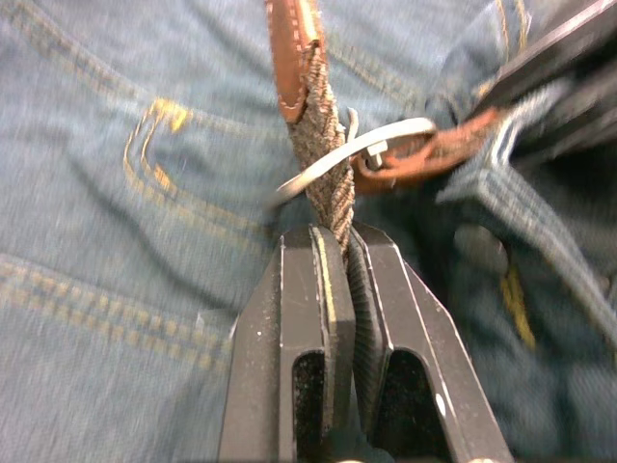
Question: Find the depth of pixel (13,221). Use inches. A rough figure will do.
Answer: 5 in

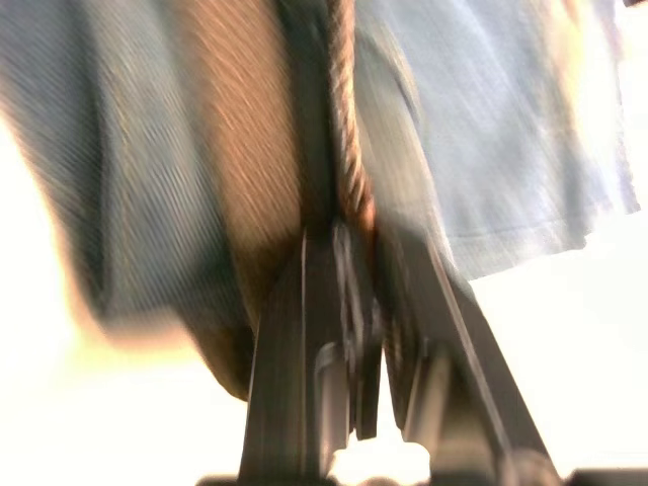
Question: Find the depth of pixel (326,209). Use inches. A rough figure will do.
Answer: 3 in

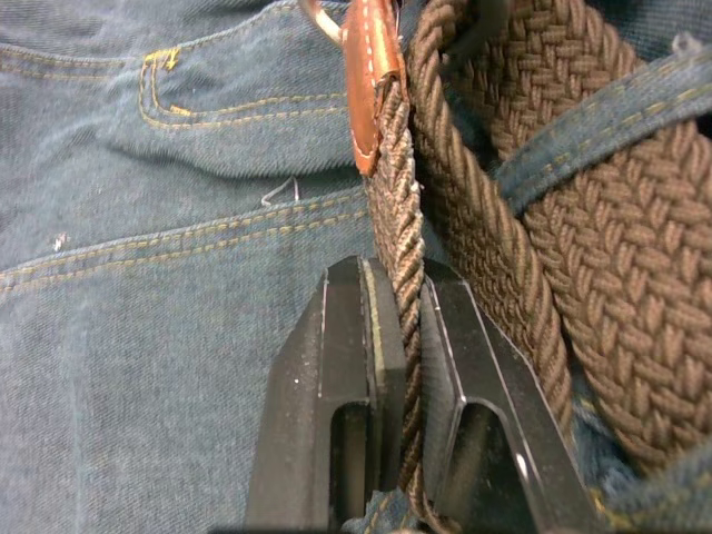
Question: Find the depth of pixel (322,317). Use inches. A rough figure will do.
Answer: 3 in

